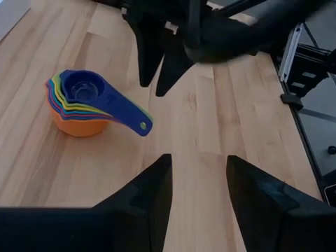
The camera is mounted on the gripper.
**Question:** What's the depth to the spot at pixel (44,48) (inches)?
**Answer:** 16.4 inches.

**Question:** Range to the measuring cups near (80,105) (inches)?
**Answer:** 11.4 inches.

**Question:** What's the range from the camera to the spot at pixel (74,103) (inches)?
**Answer:** 11.4 inches.

**Question:** From where this photo was taken, how far away is the spot at pixel (179,127) (inches)?
**Answer:** 15.7 inches.

**Question:** what is distance of the spot at pixel (258,240) to the camera
[inches]
**Answer:** 2.9 inches.

**Question:** Guess how far the spot at pixel (41,19) is from the lens. [inches]
**Answer:** 17.9 inches.

**Question:** Could you estimate how far the spot at pixel (113,19) is from the camera (inches)?
**Answer:** 20.4 inches.

